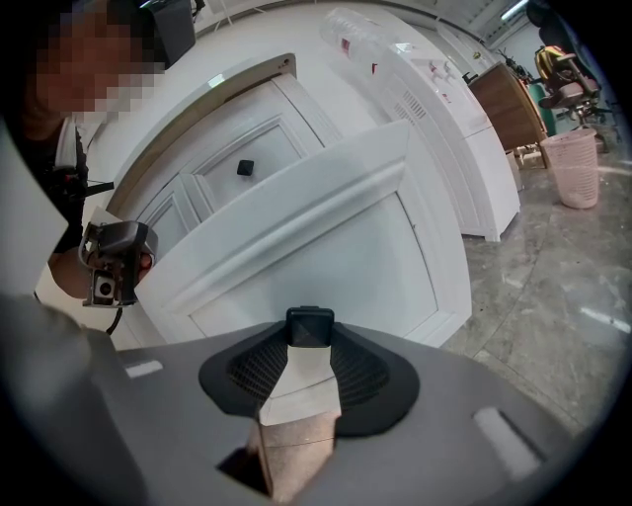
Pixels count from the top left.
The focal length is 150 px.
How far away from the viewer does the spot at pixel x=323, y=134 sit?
About 26.0 cm

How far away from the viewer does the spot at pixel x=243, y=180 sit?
About 26.4 cm

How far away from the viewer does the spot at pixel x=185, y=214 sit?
About 26.1 cm

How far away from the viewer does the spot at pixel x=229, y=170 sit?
About 25.9 cm

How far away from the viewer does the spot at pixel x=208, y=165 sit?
About 25.1 cm

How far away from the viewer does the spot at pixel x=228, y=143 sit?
About 24.6 cm

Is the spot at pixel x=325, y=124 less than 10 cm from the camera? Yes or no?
No

